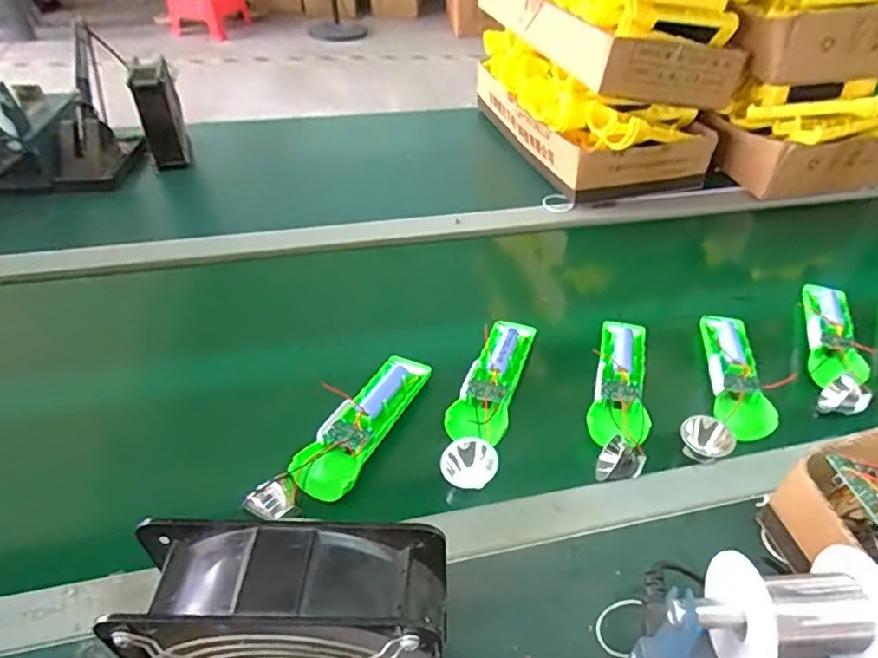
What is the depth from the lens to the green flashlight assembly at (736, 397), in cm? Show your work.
Opposite edges: (718, 316), (718, 460)
Physical span across the line of sight ≈ 13.3 cm
Span in pixels = 460 − 316 = 144 px
Focal length ≈ 600 px
Distance = focal length × physical span ÷ span in pixels = 600 × 13.3 ÷ 144 = 55.4 cm
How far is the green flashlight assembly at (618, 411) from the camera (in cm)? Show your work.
Opposite edges: (612, 321), (622, 479)
Physical span across the line of sight ≈ 14.3 cm
Span in pixels = √((622 − 612)² + (479 − 321)²) = 158 px
Distance = focal length × physical span ÷ span in pixels = 600 × 14.3 ÷ 158 = 54.3 cm
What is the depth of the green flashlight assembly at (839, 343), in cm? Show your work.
Opposite edges: (831, 287), (842, 414)
Physical span across the line of sight ≈ 13.0 cm
Span in pixels = √((842 − 831)² + (414 − 287)²) = 127 px
Distance = focal length × physical span ÷ span in pixels = 600 × 13.0 ÷ 127 = 61.4 cm
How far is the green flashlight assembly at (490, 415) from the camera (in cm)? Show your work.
Opposite edges: (503, 320), (457, 488)
Physical span across the line of sight ≈ 15.5 cm
Span in pixels = √((503 − 457)² + (488 − 320)²) = 174 px
Distance = focal length × physical span ÷ span in pixels = 600 × 15.5 ÷ 174 = 53.4 cm
